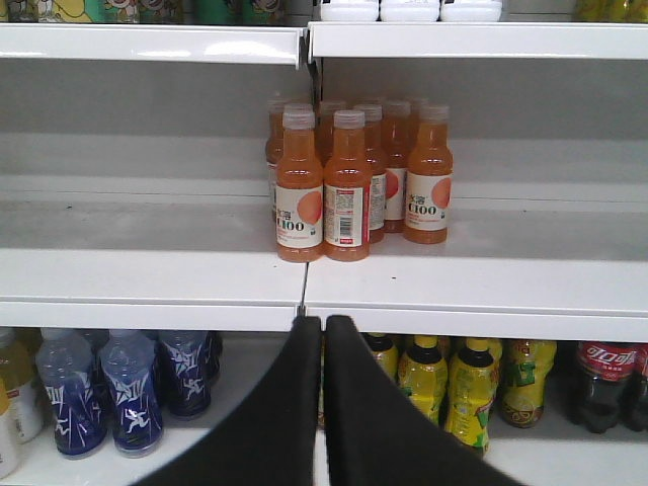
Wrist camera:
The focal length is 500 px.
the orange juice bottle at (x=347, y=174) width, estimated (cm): 5.7
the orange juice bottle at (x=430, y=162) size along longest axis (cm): 19.6
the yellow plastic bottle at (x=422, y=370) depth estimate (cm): 67.7
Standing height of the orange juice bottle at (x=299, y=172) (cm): 18.9
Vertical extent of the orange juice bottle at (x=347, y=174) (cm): 18.5
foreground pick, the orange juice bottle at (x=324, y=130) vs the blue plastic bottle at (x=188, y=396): orange juice bottle
